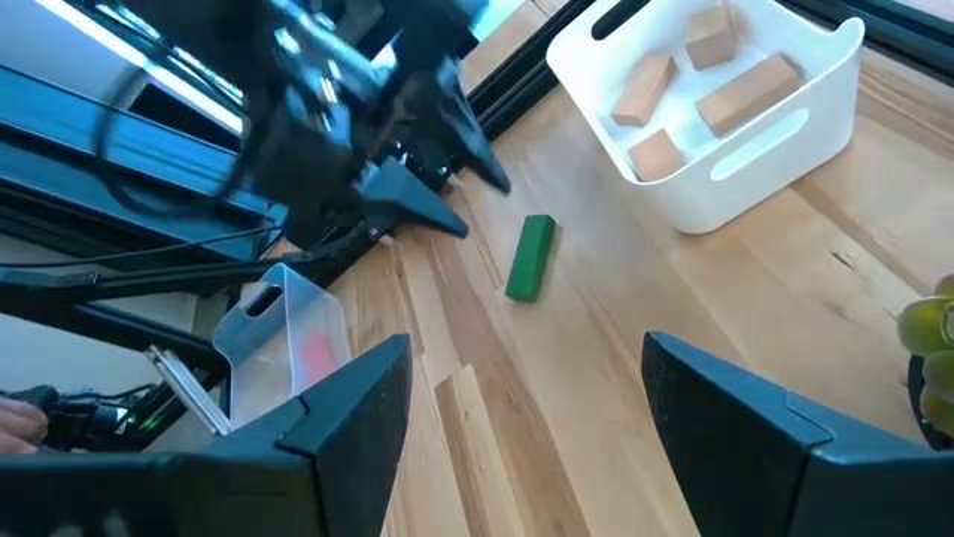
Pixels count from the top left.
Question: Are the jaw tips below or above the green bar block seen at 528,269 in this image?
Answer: below

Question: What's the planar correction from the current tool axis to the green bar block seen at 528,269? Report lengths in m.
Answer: 0.024 to the right and 0.086 down

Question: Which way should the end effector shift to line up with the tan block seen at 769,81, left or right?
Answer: right

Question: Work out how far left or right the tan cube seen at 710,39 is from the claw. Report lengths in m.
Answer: 0.161 to the right

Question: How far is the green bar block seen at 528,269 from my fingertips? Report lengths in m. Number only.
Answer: 0.295

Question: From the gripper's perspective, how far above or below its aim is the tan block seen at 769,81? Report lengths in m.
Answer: 0.061 up

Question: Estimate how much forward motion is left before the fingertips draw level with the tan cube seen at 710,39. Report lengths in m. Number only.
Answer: 0.312

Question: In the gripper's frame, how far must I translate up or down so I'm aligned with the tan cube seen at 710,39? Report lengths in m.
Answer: 0.091 up

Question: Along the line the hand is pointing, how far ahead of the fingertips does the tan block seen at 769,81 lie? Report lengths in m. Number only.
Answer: 0.262

